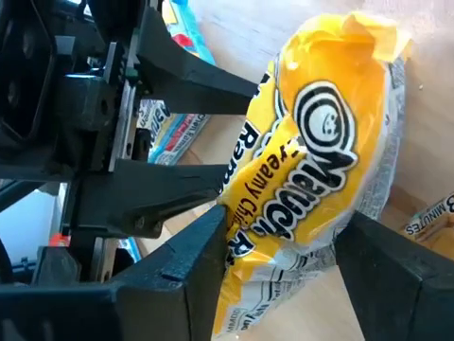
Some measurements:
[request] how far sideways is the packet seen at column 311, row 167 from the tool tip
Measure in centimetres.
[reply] 0.3 centimeters to the right
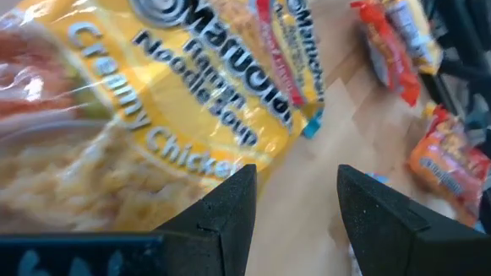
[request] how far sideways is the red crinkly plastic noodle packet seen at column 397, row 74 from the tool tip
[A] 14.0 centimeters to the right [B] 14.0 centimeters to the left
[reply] [A] 14.0 centimeters to the right
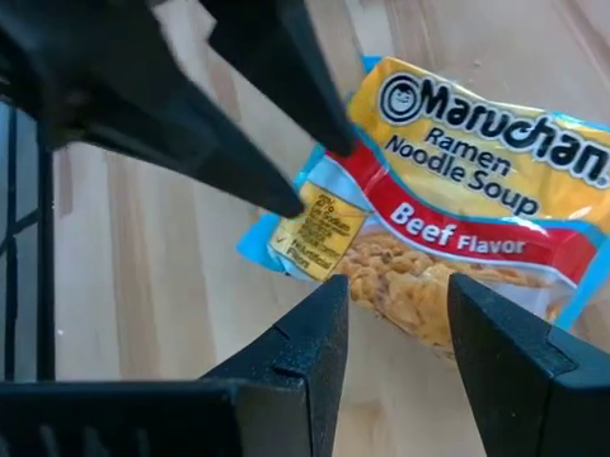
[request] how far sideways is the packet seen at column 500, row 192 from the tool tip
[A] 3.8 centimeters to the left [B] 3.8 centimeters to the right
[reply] [B] 3.8 centimeters to the right
